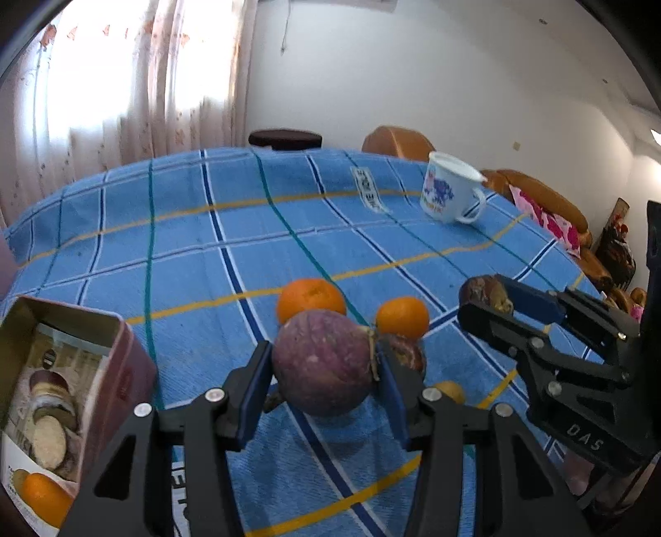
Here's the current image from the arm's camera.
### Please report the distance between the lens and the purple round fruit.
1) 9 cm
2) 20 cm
1

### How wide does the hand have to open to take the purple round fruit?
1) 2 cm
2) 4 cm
2

